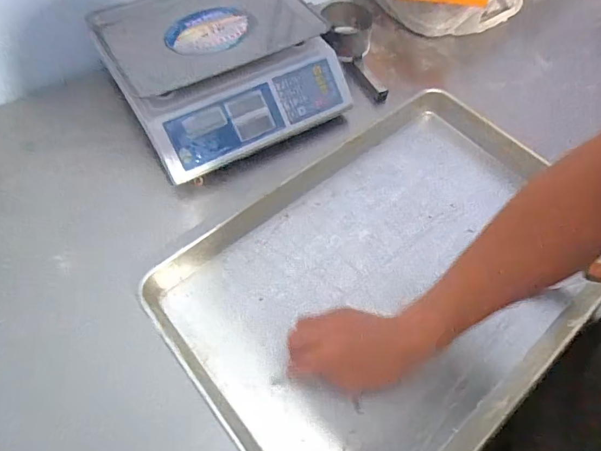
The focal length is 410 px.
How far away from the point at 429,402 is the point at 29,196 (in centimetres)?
63.7

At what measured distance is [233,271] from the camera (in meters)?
0.568

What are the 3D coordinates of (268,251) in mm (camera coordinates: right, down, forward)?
(-46, 38, 591)

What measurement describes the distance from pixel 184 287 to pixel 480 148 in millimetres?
529

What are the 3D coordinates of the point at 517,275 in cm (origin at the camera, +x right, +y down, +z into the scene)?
(21.3, 5.0, 40.5)

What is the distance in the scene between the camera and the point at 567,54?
880 millimetres

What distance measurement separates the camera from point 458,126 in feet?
2.353

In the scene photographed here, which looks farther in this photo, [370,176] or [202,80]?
[370,176]

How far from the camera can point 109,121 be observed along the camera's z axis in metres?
0.719

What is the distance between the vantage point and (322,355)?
17.44 inches

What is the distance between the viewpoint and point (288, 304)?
1.822ft

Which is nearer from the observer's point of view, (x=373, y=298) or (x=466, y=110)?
(x=373, y=298)

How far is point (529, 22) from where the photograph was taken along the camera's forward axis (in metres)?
0.954

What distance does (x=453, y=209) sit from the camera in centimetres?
64.0

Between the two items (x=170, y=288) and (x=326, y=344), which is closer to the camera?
(x=326, y=344)

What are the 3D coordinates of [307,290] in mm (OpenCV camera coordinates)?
(9, 89, 562)

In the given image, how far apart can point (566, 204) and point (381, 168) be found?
12.79 inches

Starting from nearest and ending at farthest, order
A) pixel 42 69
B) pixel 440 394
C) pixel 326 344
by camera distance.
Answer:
1. pixel 326 344
2. pixel 440 394
3. pixel 42 69

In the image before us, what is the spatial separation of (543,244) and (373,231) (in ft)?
0.849

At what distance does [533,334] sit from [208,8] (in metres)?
0.716

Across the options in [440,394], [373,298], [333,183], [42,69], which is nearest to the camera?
[440,394]

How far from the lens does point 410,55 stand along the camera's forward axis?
33.42 inches

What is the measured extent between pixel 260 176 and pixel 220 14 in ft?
0.976
